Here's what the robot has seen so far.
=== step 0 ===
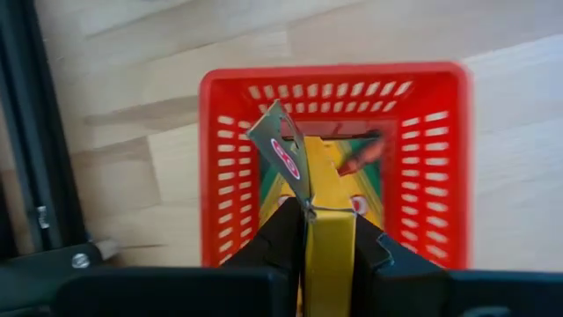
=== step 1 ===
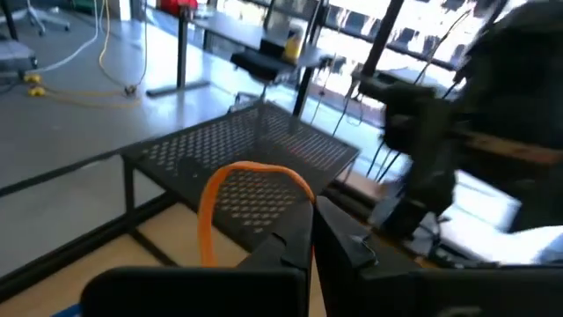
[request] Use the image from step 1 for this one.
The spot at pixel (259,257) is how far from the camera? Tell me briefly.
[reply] Estimated at 0.063m.
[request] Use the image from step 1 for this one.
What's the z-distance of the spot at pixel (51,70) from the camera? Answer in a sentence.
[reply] The spot at pixel (51,70) sits about 2.631m away.
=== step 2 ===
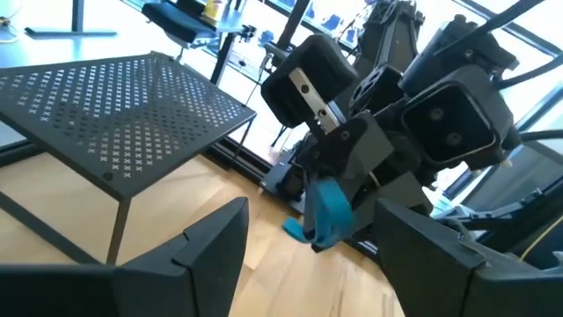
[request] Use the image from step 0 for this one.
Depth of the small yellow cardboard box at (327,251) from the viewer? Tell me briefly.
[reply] About 0.064m from the camera.
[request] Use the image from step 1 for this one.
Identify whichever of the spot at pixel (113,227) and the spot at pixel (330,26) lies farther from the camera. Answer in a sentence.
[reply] It would be the spot at pixel (330,26).
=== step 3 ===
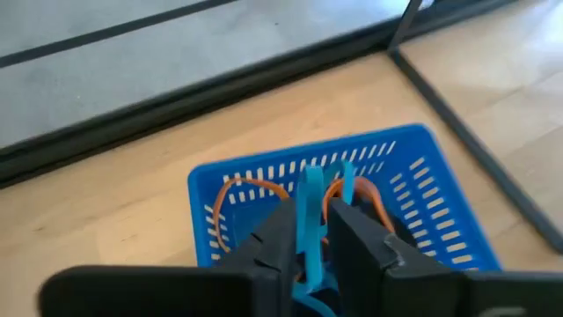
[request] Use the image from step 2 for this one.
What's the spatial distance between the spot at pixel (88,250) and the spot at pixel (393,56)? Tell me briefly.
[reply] Best guess: 0.466m.
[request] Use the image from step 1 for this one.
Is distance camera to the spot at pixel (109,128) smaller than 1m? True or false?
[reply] false
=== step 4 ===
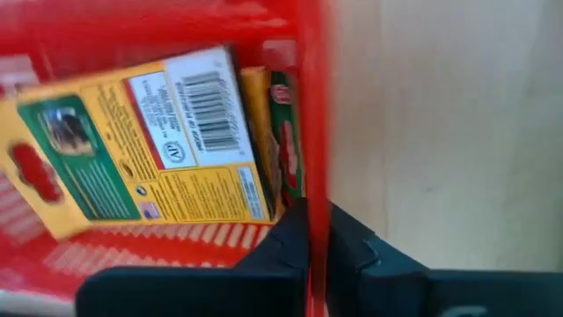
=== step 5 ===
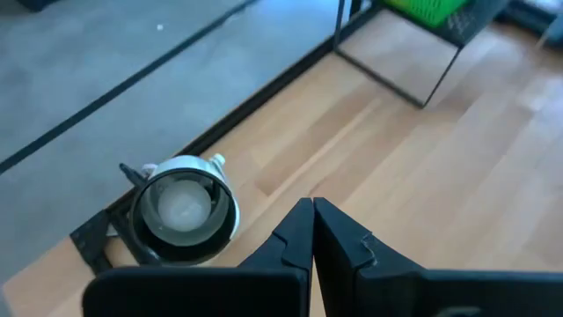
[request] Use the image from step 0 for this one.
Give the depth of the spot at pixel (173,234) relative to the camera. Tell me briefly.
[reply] Maybe 0.188m.
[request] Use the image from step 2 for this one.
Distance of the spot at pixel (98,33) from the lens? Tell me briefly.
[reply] About 2.698m from the camera.
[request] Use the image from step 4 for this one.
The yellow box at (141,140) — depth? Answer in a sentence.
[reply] It's roughly 0.119m from the lens.
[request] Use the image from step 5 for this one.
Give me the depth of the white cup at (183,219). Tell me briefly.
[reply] Maybe 0.316m.
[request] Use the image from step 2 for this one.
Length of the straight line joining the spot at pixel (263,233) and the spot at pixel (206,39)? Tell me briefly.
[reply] Close to 2.118m.
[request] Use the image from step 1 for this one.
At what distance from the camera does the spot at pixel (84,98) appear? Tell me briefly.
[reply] About 2.380m.
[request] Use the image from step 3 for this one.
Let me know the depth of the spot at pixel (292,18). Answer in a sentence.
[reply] The camera is 1.437m from the spot at pixel (292,18).
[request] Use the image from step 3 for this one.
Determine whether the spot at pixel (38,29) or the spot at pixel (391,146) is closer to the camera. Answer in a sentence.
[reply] The spot at pixel (391,146) is closer.
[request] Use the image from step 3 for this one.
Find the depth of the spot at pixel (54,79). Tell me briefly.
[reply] 1.188m.
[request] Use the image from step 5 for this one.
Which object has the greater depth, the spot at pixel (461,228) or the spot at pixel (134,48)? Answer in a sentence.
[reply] The spot at pixel (134,48) is further away.
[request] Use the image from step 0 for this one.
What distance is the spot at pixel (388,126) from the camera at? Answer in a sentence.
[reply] It's roughly 0.169m from the lens.
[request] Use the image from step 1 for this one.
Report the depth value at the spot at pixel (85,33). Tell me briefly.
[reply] Approximately 3.665m.
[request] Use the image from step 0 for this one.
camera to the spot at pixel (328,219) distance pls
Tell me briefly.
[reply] 0.063m or so.
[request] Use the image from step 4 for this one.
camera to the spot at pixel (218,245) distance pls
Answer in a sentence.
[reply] It's about 0.133m away.
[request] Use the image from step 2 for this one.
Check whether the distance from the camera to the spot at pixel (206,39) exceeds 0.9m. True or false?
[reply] true
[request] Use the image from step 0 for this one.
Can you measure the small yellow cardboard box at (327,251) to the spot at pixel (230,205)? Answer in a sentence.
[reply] The distance is about 0.091m.
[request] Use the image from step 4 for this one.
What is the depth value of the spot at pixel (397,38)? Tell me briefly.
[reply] Close to 0.100m.
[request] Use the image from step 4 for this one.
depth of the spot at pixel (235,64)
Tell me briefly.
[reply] Estimated at 0.103m.
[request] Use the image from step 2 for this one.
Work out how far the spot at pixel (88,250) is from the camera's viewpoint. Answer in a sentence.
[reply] I'd estimate 0.368m.
